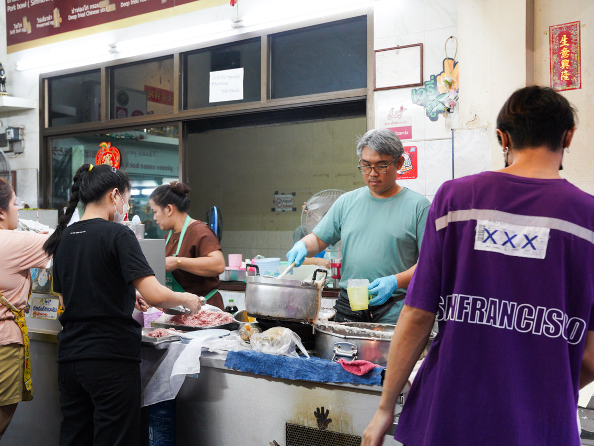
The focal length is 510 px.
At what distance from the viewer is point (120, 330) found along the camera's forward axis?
212cm

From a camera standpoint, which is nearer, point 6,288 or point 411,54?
point 6,288

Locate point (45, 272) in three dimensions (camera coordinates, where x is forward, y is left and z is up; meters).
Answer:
(2.95, 1.44, -0.28)

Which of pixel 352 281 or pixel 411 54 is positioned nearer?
pixel 352 281

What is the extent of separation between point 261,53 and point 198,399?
10.7 ft

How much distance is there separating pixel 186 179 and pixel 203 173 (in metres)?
3.46

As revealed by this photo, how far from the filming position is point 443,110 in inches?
152

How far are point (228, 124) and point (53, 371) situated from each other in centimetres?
293

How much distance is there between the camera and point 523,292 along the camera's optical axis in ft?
3.84

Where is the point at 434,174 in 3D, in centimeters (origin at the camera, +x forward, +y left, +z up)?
(390, -105, 37)

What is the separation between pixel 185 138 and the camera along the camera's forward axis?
5.19 meters

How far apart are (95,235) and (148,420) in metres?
1.07

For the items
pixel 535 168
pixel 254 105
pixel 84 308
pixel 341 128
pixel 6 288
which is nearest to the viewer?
pixel 535 168

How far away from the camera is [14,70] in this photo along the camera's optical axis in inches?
238

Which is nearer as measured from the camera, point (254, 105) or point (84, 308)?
point (84, 308)

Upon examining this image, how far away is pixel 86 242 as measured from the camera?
6.80 ft

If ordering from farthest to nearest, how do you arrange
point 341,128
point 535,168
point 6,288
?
point 341,128 → point 6,288 → point 535,168

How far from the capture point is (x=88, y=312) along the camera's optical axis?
2.07 meters

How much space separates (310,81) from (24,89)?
3594 mm

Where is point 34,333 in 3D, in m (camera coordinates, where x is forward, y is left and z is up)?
(2.90, 1.47, -0.62)

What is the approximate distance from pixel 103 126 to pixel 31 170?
3.73 feet

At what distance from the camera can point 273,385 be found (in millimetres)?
2222

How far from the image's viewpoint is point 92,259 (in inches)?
80.9
